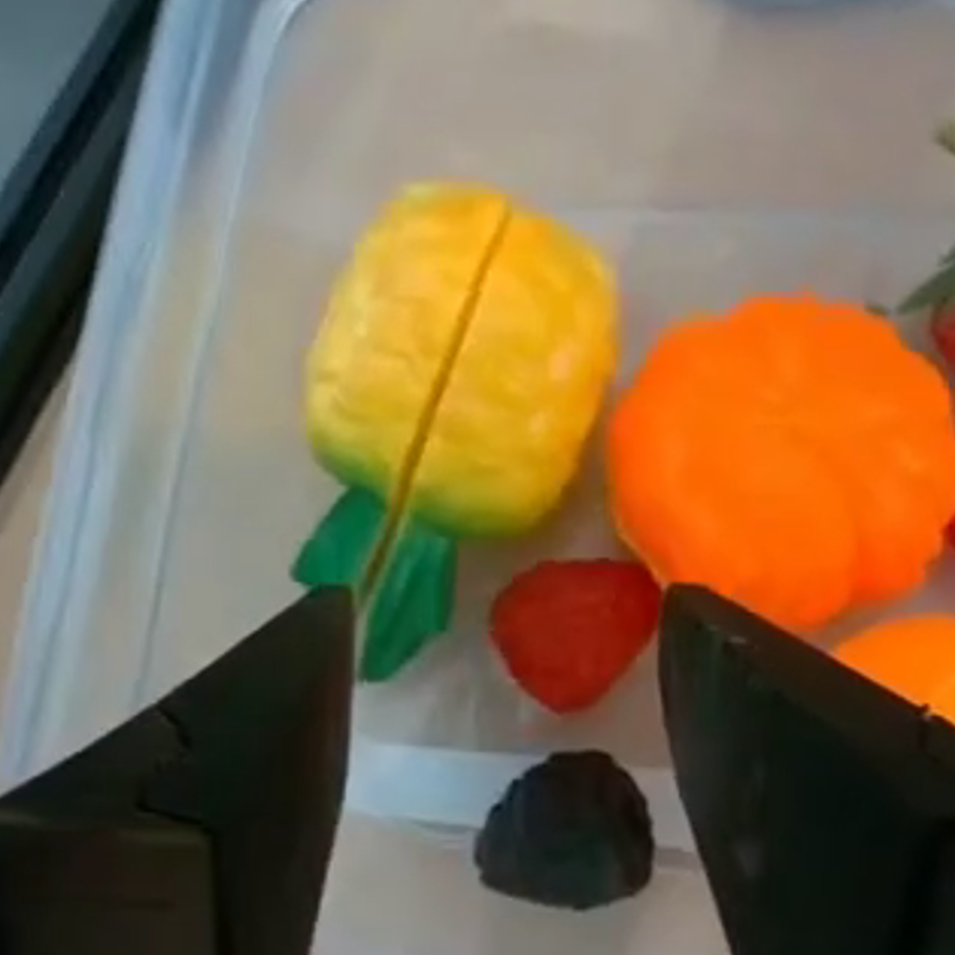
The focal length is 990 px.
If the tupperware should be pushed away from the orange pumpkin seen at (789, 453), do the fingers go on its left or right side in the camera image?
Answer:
Right
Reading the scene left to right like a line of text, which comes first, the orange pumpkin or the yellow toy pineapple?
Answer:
The yellow toy pineapple
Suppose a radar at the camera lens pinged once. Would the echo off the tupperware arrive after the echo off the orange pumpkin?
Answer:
Yes
